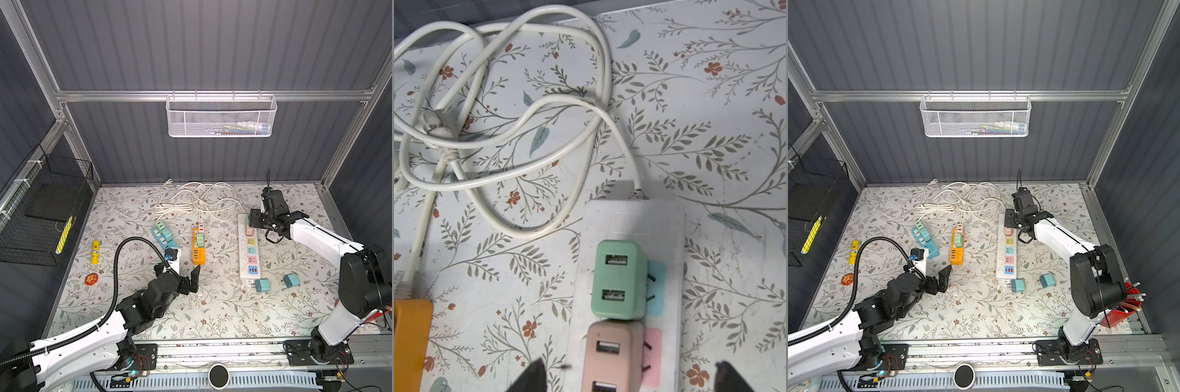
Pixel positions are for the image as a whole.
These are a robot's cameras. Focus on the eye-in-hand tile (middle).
**Question:** Tool tip moves 10cm along its heading. Still short of the green charger located at (x=617, y=281) afterwards?
A) Yes B) No
**Answer:** B) No

**Question:** How far to the left or right of where the gripper is pointing is the green charger located at (x=617, y=281)?
**Answer:** 0.6cm left

